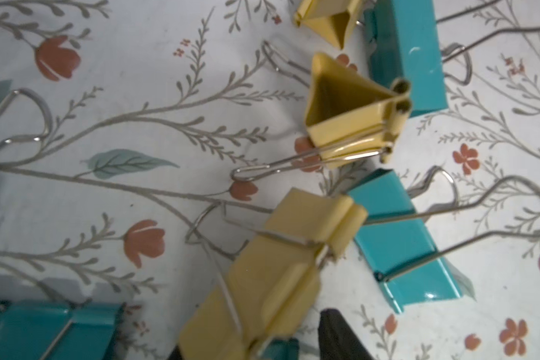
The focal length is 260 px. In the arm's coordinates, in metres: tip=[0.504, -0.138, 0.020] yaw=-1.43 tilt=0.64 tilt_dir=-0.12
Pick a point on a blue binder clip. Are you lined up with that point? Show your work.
Blue binder clip: pixel (24, 353)
Spot straight below the gripper: (261, 316)
Offset right in the image: about -0.073 m
Offset up in the image: about -0.001 m
Image right, in the arm's axes = (cos(yaw), sin(yaw)) = (cos(-1.43), sin(-1.43)) = (0.140, -0.990)
Image up, in the arm's axes = (-sin(yaw), cos(yaw)) = (0.990, 0.140)
Move = offset right * image right + offset up * image up = -0.073 * (0.140, -0.990) + (-0.001) * (0.990, 0.140) = (-0.011, 0.072) m
New position = tip + move = (0.504, -0.138) + (-0.011, 0.072) = (0.493, -0.066) m
Distance to move = sqrt((-0.011)^2 + 0.072^2) = 0.073 m
Lined up (within 0.02 m)? 0.073 >= 0.02, so no
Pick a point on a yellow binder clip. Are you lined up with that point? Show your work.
Yellow binder clip: pixel (350, 137)
Spot straight below the gripper: (261, 316)
Offset right in the image: about 0.026 m
Offset up in the image: about 0.062 m
Image right, in the arm's axes = (cos(yaw), sin(yaw)) = (cos(-1.43), sin(-1.43)) = (0.140, -0.990)
Image up, in the arm's axes = (-sin(yaw), cos(yaw)) = (0.990, 0.140)
Move = offset right * image right + offset up * image up = 0.026 * (0.140, -0.990) + 0.062 * (0.990, 0.140) = (0.065, -0.017) m
New position = tip + move = (0.504, -0.138) + (0.065, -0.017) = (0.569, -0.155) m
Distance to move = sqrt(0.065^2 + (-0.017)^2) = 0.067 m
Lined up (within 0.02 m)? 0.067 >= 0.02, so no
